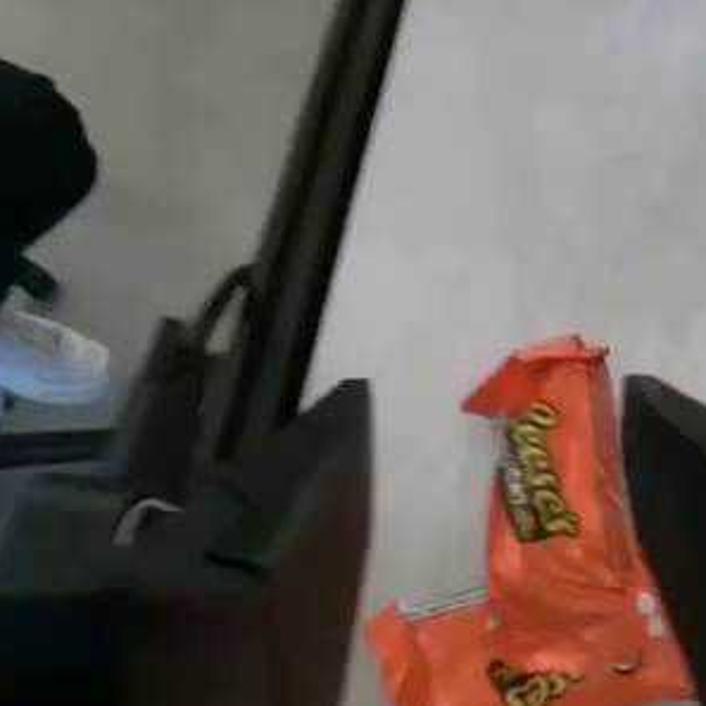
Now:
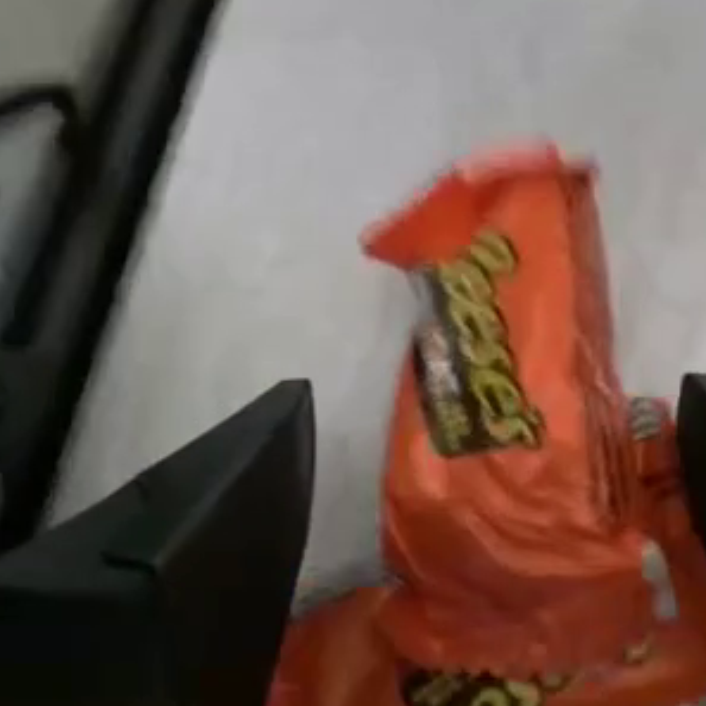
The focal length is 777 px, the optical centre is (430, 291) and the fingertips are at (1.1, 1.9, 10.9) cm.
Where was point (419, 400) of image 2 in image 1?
[503, 506]
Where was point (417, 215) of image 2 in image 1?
[494, 384]
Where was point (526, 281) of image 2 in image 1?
[564, 431]
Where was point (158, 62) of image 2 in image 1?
[307, 265]
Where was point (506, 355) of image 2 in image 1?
[554, 479]
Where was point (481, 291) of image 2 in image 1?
[536, 438]
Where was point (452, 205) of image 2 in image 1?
[516, 377]
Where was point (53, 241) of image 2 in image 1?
[245, 384]
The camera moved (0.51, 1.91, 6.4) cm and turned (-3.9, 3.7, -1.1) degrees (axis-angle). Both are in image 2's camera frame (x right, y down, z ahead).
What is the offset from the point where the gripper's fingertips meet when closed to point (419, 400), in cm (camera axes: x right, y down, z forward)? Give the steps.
Same point in image 1: (503, 506)
Lens distortion: small
With the camera's turn undone = (503, 506) rotated by (3.9, -3.7, 1.1) degrees = (448, 450)
Disparity in y = 450 - 400 = 50 px
Pixels from centre = 450 - 291 = 159 px
Depth = (focal length * move down - pixels from centre * move ahead) / disparity = (777 * 1.91 - 159 * 6.4) / 50 = (1484.07 - 1017.6) / 50 = 466.47 / 50 = 9.3 cm
Right of the camera = (x - centre x) * depth / focal length = (419 - 430) * 9.3 / 777 = -0.1 cm
Down from the camera = (y - centre y) * depth / focal length = (400 - 291) * 9.3 / 777 = 1.3 cm
From the fingertips = (right, down, depth) - fingertips = (-0.1, 1.3, 9.3) - (1.1, 1.9, 10.9) = (-1.2, -0.6, -1.6) cm
Between the fingers? maybe
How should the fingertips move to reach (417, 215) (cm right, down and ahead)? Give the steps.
Same point in image 1: (494, 384)
Lens distortion: small
With the camera's turn undone = (494, 384) rotated by (3.9, -3.7, 1.1) degrees = (442, 331)
Disparity in y = 331 - 215 = 116 px
Pixels from centre = 331 - 291 = 40 px
Depth = (focal length * move down - pixels from centre * move ahead) / disparity = (777 * 1.91 - 40 * 6.4) / 116 = (1484.07 - 256) / 116 = 1228.07 / 116 = 10.6 cm
Right of the camera = (x - centre x) * depth / focal length = (417 - 430) * 10.6 / 777 = -0.2 cm
Down from the camera = (y - centre y) * depth / focal length = (215 - 291) * 10.6 / 777 = -1.0 cm
From the fingertips = (right, down, depth) - fingertips = (-0.2, -1.0, 10.6) - (1.1, 1.9, 10.9) = (-1.3, -2.9, -0.3) cm
Between the fingers? no
